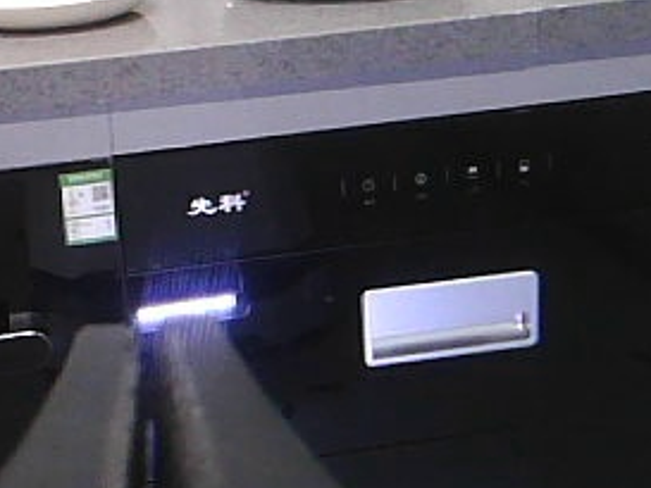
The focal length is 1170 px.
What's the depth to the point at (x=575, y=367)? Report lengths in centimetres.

117.4 centimetres

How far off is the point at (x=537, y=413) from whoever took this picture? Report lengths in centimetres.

118.2 centimetres

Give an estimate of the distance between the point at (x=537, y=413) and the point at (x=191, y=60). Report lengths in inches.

19.1 inches

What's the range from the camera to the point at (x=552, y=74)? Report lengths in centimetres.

105.2 centimetres

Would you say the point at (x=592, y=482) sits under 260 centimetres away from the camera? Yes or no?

Yes

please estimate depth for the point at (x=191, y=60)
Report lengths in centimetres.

94.9 centimetres

